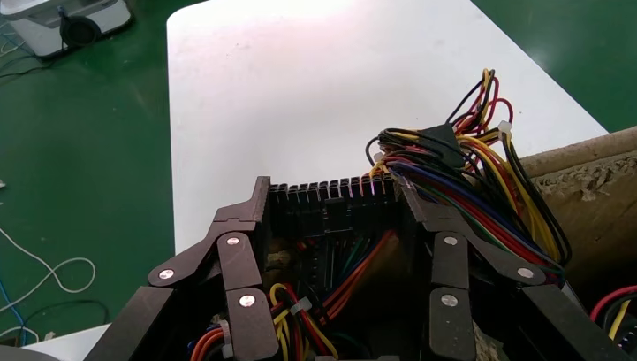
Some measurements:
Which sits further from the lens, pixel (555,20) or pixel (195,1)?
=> pixel (195,1)
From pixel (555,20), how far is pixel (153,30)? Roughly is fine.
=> 7 feet
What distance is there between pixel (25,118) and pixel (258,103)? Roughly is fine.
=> 6 feet
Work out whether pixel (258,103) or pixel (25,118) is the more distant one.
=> pixel (25,118)
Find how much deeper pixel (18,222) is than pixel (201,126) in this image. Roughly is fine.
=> 3 feet
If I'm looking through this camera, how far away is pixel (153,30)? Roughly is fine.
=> 7 feet
